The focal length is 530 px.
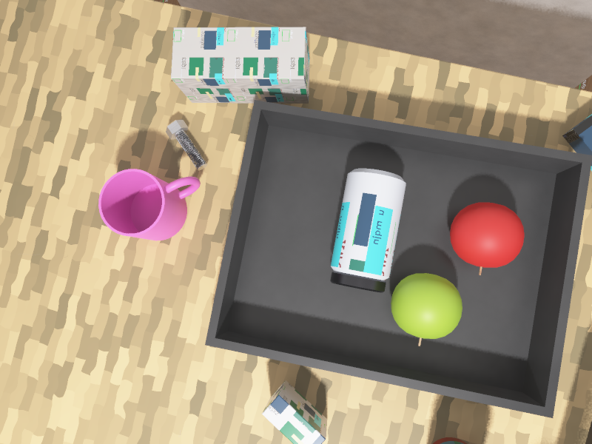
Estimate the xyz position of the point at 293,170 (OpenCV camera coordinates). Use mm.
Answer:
(-3, -69, 708)

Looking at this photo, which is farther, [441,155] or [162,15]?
[162,15]

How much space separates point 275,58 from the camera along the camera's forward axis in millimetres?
628

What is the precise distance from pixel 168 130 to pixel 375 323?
372 millimetres

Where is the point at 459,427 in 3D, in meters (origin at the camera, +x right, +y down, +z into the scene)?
(0.205, 0.257, 0.665)

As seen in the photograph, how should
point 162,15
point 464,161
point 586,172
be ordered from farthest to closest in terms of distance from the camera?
point 162,15
point 464,161
point 586,172

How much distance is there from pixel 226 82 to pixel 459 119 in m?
0.307

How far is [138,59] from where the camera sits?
2.435ft

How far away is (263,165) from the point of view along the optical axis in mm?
712

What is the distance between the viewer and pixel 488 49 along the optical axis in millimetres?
1313

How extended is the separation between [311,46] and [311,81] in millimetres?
49

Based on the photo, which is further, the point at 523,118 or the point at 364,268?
the point at 523,118

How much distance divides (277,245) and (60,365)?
334 millimetres

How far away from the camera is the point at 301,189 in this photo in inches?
27.74

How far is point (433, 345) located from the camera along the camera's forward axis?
2.209 feet

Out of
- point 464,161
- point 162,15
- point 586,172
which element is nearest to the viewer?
point 586,172

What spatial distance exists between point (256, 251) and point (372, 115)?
239 millimetres

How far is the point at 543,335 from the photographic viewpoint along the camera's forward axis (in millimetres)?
628

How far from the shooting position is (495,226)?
0.599 m

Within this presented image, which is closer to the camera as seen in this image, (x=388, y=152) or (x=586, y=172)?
(x=586, y=172)

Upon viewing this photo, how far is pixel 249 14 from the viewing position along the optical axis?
145.2cm

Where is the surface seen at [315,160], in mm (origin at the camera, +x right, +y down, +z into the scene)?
(26, -82, 707)

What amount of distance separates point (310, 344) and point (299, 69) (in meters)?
0.343
